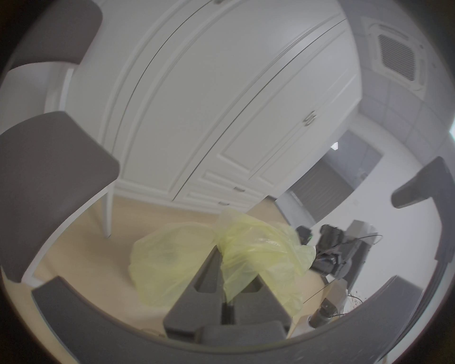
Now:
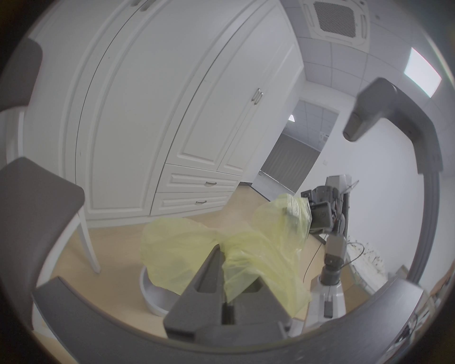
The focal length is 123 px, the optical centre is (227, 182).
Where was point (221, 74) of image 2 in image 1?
[281, 87]
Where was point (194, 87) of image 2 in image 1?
[253, 94]
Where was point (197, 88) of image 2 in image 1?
[255, 96]
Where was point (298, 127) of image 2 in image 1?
[338, 156]
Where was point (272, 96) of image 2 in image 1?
[324, 122]
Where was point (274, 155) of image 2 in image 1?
[307, 177]
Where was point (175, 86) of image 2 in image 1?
[234, 89]
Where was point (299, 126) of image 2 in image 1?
[340, 156]
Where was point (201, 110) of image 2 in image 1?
[253, 119]
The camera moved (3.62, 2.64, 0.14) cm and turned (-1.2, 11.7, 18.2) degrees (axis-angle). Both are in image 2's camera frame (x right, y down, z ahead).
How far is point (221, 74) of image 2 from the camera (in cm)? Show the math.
In image 1: (281, 87)
Lens distortion: too large to triangulate
Depth ≈ 47.4 cm
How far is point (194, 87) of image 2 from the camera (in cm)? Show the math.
In image 1: (253, 94)
Lens distortion: too large to triangulate
Depth ≈ 44.5 cm
